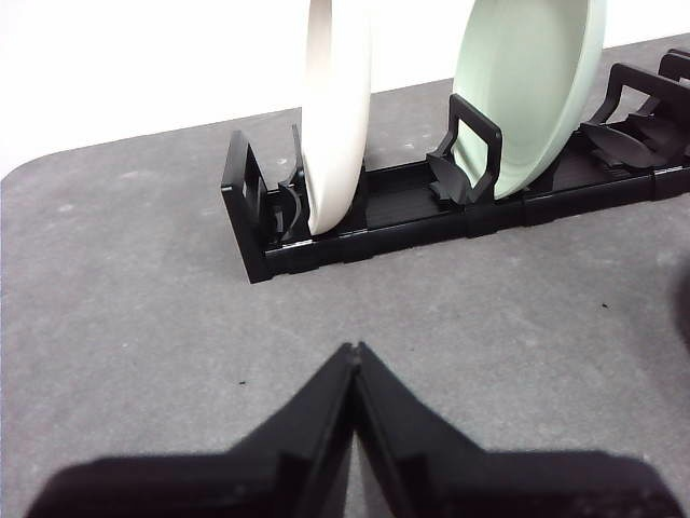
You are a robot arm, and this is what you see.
Q1. Of pixel (267,237) and pixel (272,428), which sits deeper in the scene?
A1. Pixel (267,237).

Q2. Would pixel (361,490) be more than 4.1 in from the camera in this shot? Return a boolean.
A2. True

Q3. Which lies at a shorter distance from the camera: pixel (292,25) or pixel (411,464)?
A3. Pixel (411,464).

Q4. Pixel (419,233) — depth?
A4. About 14.5 in.

